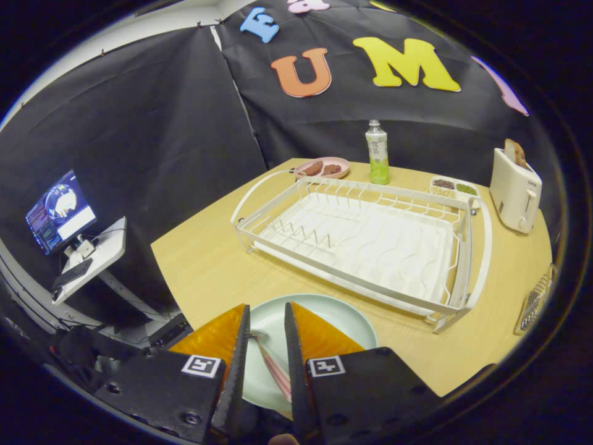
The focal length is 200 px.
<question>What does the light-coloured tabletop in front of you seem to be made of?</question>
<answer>Wood or wood-effect board</answer>
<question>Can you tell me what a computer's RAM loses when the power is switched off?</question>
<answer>The data stored in it</answer>
<question>Give me the range from the camera to the table near (204, 259). Use centimeters.</question>
<answer>38.4 centimetres</answer>
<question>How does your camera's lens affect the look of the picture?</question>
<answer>Fisheye distortion with dark corners</answer>
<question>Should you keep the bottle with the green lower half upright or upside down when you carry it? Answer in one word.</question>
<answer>Upright</answer>
